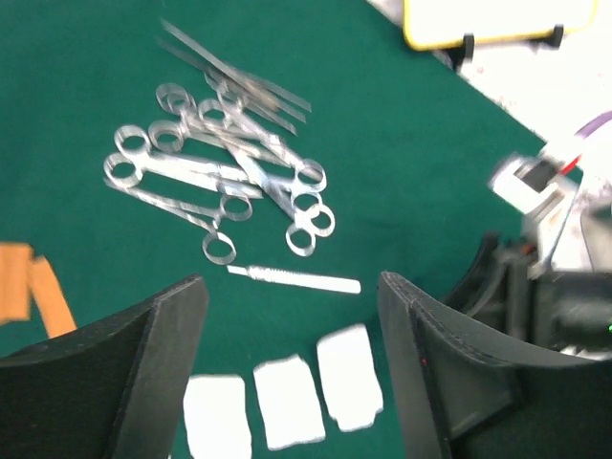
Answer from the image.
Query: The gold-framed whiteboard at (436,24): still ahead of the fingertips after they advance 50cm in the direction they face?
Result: nope
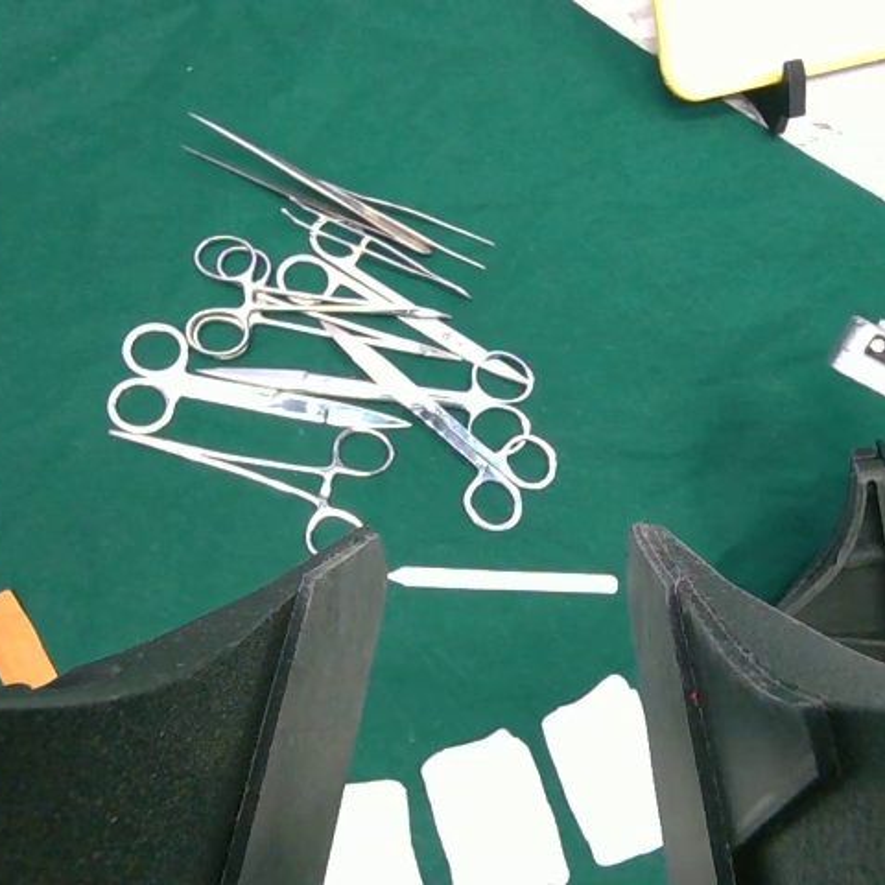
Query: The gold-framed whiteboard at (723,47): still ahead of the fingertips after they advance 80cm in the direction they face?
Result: nope
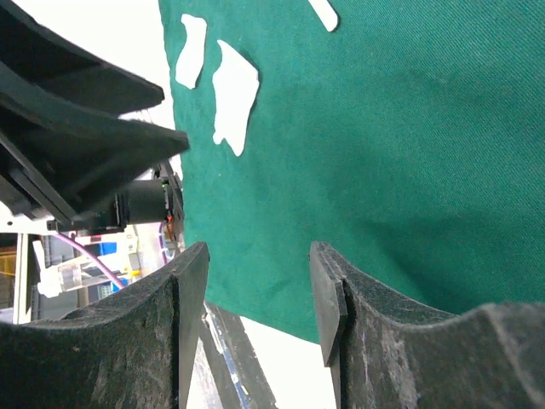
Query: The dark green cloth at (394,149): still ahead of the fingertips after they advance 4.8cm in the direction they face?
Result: nope
